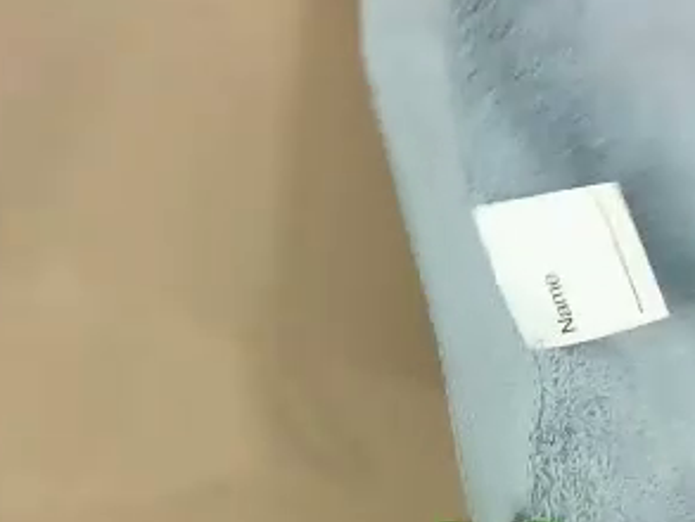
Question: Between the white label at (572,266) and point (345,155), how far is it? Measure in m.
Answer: Best guess: 0.054 meters.

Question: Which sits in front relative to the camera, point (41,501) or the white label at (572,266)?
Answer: The white label at (572,266) is nearer the lens.

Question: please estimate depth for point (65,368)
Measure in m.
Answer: 0.201 meters or so.

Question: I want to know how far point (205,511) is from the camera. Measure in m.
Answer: It's 0.204 meters away.

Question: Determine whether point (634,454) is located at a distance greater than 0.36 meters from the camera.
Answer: no

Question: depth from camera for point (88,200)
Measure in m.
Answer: Roughly 0.193 meters from the viewpoint.

